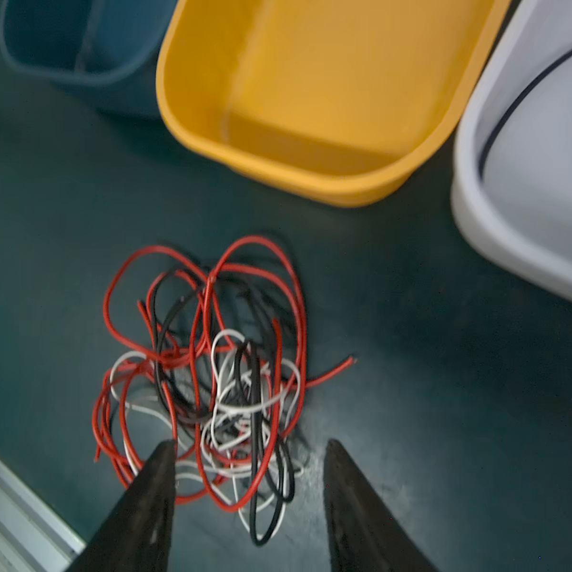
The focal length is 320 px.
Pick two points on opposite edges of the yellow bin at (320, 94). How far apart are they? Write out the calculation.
Real size ~ 15.5 cm
Edge pixels: (158, 103), (466, 103)
Size in the image = 466 - 158 = 308 px
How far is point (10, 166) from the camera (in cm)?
33.5
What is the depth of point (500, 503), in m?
0.169
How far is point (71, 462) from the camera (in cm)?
26.6
